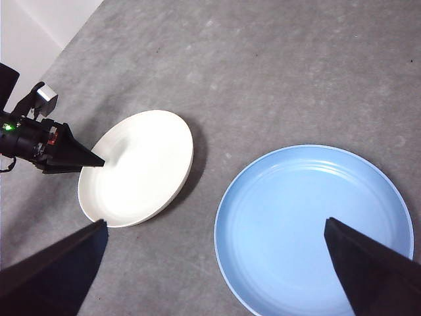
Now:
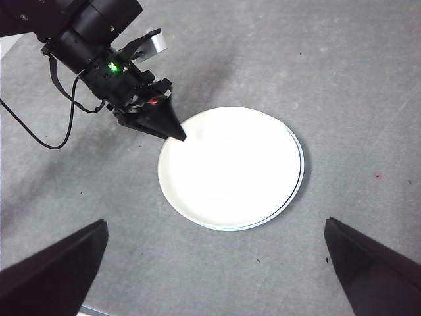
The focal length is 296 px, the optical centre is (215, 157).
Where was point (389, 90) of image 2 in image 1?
out of view
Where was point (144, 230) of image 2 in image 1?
[181, 292]
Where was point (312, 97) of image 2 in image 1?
out of view
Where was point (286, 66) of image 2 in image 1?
[389, 79]
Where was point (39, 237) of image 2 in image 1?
hidden
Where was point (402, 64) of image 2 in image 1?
out of view
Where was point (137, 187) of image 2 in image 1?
[178, 229]
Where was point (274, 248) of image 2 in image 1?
out of view
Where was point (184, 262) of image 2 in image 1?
out of view
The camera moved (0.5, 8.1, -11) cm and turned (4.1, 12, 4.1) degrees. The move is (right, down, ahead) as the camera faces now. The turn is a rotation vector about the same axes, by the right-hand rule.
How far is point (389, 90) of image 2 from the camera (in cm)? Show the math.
In image 1: out of view, so can't triangulate
Depth ≈ 46.5 cm
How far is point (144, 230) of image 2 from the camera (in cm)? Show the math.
In image 1: (181, 292)
Lens distortion: small
Without the rotation = (181, 292) rotated by (-4.1, -12, -4.1) degrees = (125, 330)
Disparity in y = 330 - 230 = 100 px
Pixels from centre = 330 - 157 = 173 px
Depth = (focal length · move down - pixels from centre · move ahead) / disparity = (296 · 8.1 - 173 · (-11)) / 100 = (2397.6 - (-1903)) / 100 = 4300.6 / 100 = 43.0 cm
